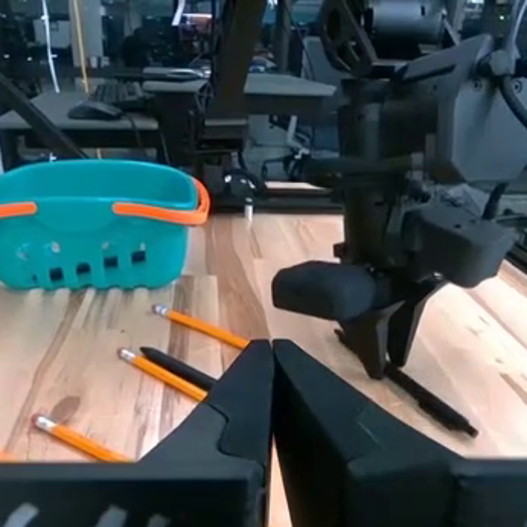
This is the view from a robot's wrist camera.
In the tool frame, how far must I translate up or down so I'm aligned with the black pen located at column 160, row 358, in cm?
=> The gripper's vertical error to the black pen located at column 160, row 358, expressed in its own frame, is 14.6 centimetres down.
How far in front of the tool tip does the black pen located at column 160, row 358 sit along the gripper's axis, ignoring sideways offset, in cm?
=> Approx. 25.1 centimetres.
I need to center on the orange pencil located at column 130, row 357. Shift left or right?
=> Left, as far as I can tell.
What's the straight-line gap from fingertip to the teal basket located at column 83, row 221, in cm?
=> It's 37.2 centimetres.
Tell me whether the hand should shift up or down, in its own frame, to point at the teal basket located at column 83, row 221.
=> In the tool frame, the vertical direction toward the teal basket located at column 83, row 221 is down.
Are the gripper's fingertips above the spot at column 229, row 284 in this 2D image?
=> No.
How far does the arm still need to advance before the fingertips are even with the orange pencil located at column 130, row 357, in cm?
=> Roughly 25.3 centimetres ahead of the tips.
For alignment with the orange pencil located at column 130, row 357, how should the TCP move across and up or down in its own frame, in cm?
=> The gripper should go 8.9 centimetres left and 14.6 centimetres down.
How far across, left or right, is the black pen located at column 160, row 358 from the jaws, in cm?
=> It comes to 6.4 centimetres left.
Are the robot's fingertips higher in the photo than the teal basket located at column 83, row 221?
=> No.
